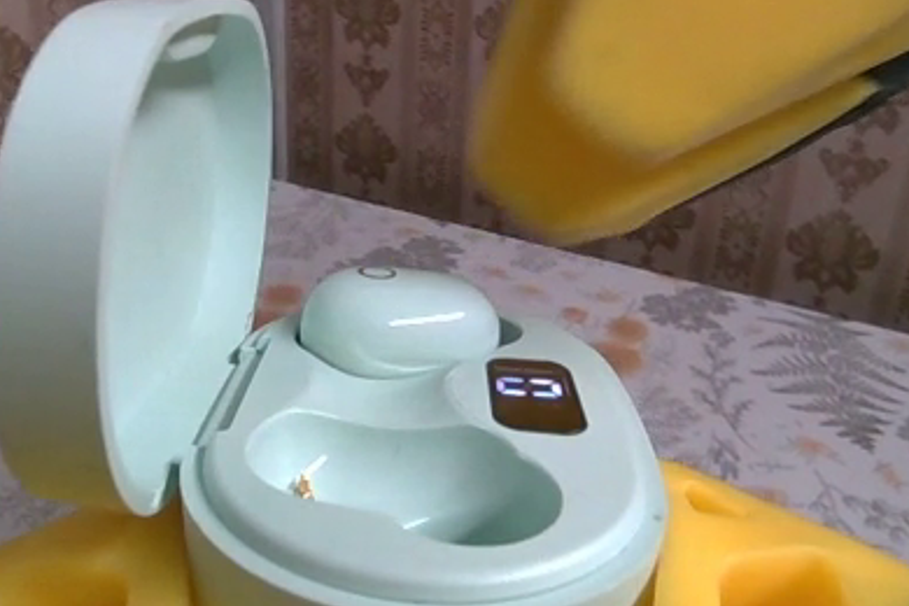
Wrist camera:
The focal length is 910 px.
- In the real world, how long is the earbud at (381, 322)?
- 20 millimeters
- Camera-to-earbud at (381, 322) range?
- 90 millimeters
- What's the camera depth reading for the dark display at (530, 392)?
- 84 millimeters
